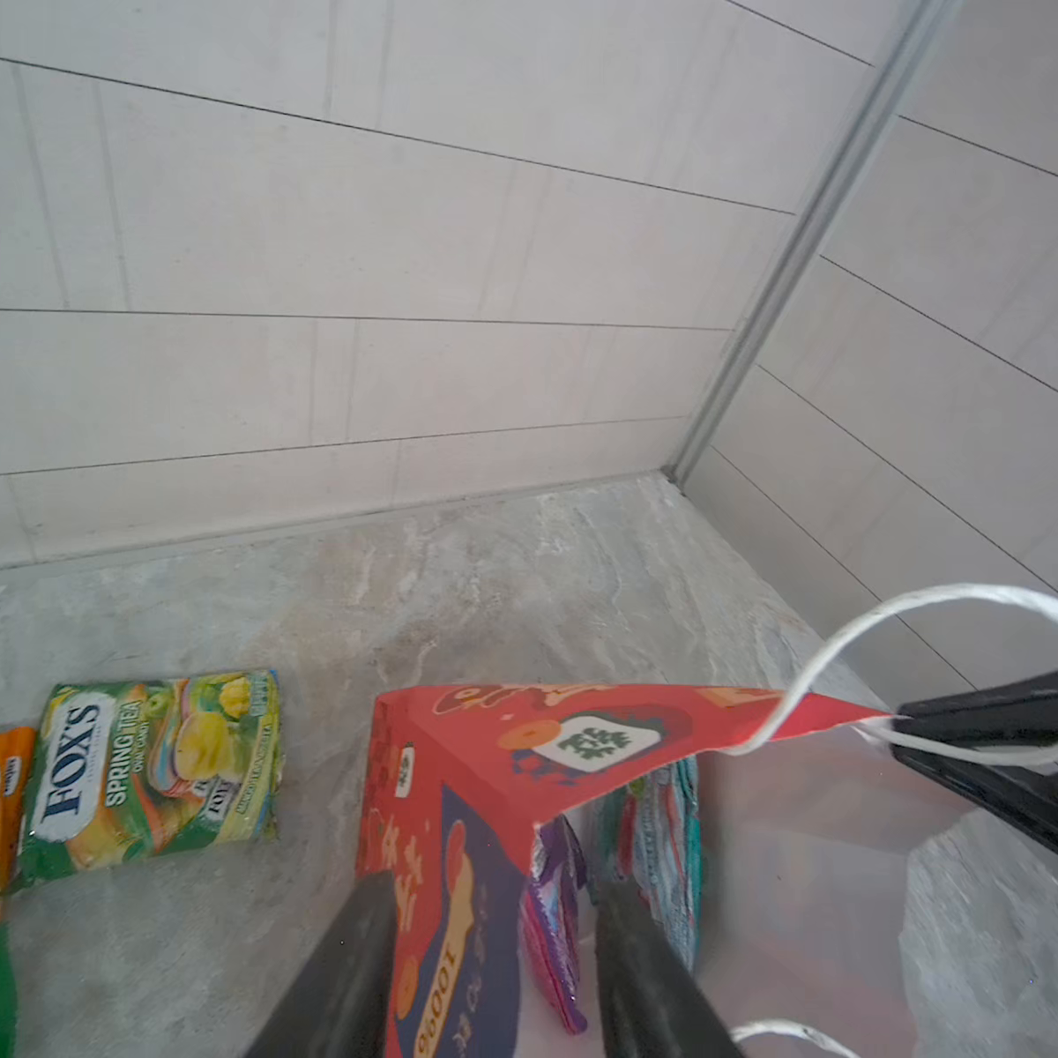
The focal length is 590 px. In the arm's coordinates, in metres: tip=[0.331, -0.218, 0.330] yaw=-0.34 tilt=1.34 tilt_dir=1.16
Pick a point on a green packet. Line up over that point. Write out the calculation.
Green packet: at (155, 777)
Going straight down, the gripper lands at: (441, 987)
Offset right in the picture: about -0.144 m
Offset up in the picture: about 0.154 m
Picture right, in the arm's axes = (cos(yaw), sin(yaw)) = (cos(-0.34), sin(-0.34)) = (0.943, -0.333)
Picture up, in the arm's axes = (-sin(yaw), cos(yaw)) = (0.333, 0.943)
Move = offset right * picture right + offset up * picture up = -0.144 * (0.943, -0.333) + 0.154 * (0.333, 0.943) = (-0.085, 0.193) m
Target = tip + move = (0.331, -0.218) + (-0.085, 0.193) = (0.246, -0.025) m
Length of the move = sqrt((-0.085)^2 + 0.193^2) = 0.211 m
Lined up already (within 0.02 m)? 0.211 >= 0.02, so no
